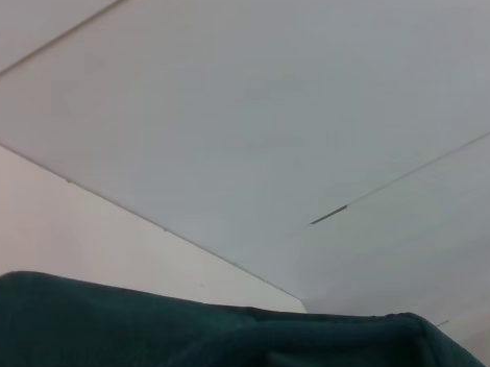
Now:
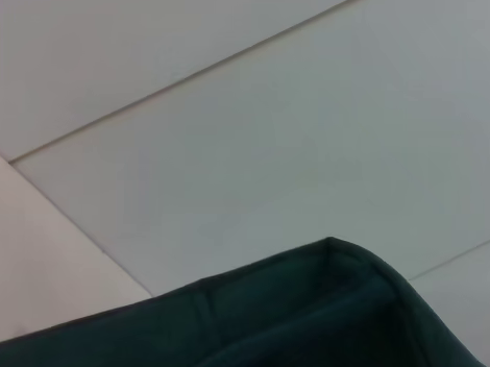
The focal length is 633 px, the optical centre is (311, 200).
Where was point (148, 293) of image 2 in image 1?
[128, 213]
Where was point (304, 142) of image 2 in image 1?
[266, 58]
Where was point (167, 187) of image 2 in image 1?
[119, 117]
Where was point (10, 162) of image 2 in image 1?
out of view
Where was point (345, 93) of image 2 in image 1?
[305, 2]
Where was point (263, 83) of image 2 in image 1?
[203, 3]
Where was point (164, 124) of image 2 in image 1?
[97, 57]
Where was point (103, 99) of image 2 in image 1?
[19, 40]
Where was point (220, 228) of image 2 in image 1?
[190, 149]
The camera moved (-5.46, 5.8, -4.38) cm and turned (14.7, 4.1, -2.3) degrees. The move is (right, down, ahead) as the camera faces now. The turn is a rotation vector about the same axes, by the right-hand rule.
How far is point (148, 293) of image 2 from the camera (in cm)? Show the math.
Match in image 1: (128, 213)
Lens distortion: small
Corrected for the turn = (128, 213) rotated by (-14.7, -4.1, 2.3) degrees = (66, 373)
Parallax in x = 66 - 148 = -82 px
Pixels from centre = 66 - 311 = -245 px
Depth = (focal length · move right - pixels from centre · move ahead) / parallax = (633 · (-5.46) - (-245) · (-4.38)) / (-82) = (-3456.18 - 1073.1) / (-82) = -4529.28 / (-82) = 55.2 cm
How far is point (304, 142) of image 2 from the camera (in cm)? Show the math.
Match in image 1: (266, 58)
Lens distortion: small
Corrected for the turn = (266, 58) rotated by (-14.7, -4.1, 2.3) degrees = (224, 220)
Parallax in x = 224 - 304 = -80 px
Pixels from centre = 224 - 311 = -87 px
Depth = (focal length · move right - pixels from centre · move ahead) / parallax = (633 · (-5.46) - (-87) · (-4.38)) / (-80) = (-3456.18 - 381.06) / (-80) = -3837.24 / (-80) = 48.0 cm
